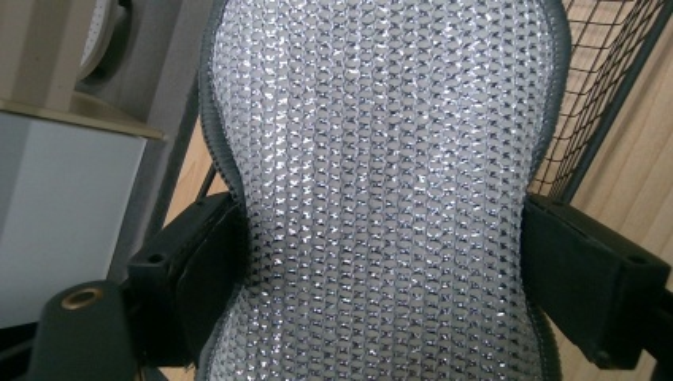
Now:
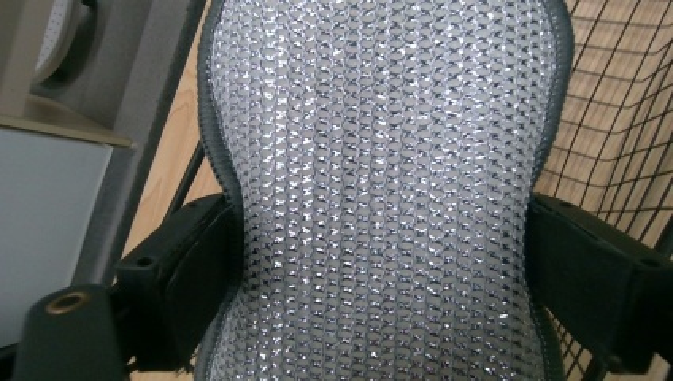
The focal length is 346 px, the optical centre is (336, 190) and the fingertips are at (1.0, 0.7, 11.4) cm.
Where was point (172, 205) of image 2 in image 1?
[199, 194]
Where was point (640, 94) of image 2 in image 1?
[594, 81]
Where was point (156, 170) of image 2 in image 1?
[191, 156]
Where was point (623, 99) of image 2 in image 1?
[581, 86]
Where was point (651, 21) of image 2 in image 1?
[608, 20]
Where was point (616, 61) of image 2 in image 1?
[579, 54]
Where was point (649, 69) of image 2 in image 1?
[605, 60]
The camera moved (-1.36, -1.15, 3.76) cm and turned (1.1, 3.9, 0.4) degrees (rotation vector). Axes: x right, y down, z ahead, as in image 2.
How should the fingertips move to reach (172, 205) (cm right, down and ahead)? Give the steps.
In image 1: (199, 194)
Lens distortion: small
Without the rotation = (199, 194) rotated by (-1.1, -3.9, -0.4) degrees = (171, 202)
Shift in y = 202 - 205 = -3 px, too small to triangulate
Depth ≈ 30.0 cm
Right of the camera ≈ -14.4 cm
Down from the camera ≈ 1.3 cm
From the fingertips = (right, down, depth) - fingertips = (-14.4, 1.3, 30.0) - (1.0, 0.7, 11.4) = (-15.4, 0.6, 18.6) cm
Would closing now pinch that exact spot? no
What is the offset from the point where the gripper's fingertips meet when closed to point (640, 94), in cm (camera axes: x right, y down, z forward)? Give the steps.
In image 1: (594, 81)
Lens distortion: small
Without the rotation = (594, 81) rotated by (-1.1, -3.9, -0.4) degrees = (557, 91)
Shift in x = 557 - 640 = -83 px
Pixels from centre = 557 - 336 = 221 px
Depth = (focal length × move right - pixels from centre × move ahead) / shift = (346 × (-1.36) - 221 × 3.76) / (-83) = (-470.56 - 830.96) / (-83) = -1301.52 / (-83) = 15.7 cm
Right of the camera = (x - centre x) × depth / focal length = (640 - 336) × 15.7 / 346 = 13.8 cm
Down from the camera = (y - centre y) × depth / focal length = (94 - 190) × 15.7 / 346 = -4.4 cm
From the fingertips = (right, down, depth) - fingertips = (13.8, -4.4, 15.7) - (1.0, 0.7, 11.4) = (12.8, -5.1, 4.3) cm
Would closing now pinch that exact spot? no
